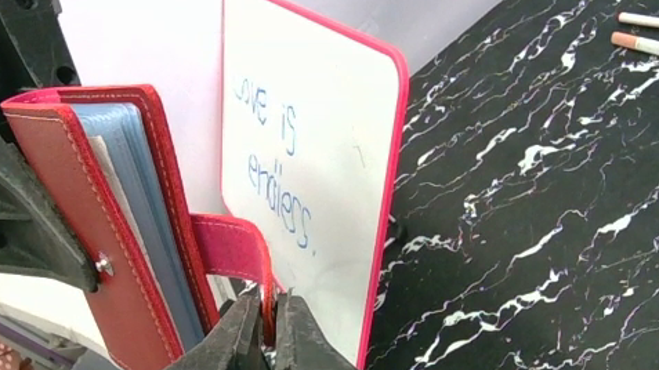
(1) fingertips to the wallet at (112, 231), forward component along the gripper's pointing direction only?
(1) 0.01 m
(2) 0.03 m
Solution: 2
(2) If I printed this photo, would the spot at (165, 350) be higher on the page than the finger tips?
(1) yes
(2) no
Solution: 2
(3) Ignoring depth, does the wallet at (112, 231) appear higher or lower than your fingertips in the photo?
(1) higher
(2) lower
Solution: 1
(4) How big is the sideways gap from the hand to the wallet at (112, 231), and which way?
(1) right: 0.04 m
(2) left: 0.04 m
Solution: 2
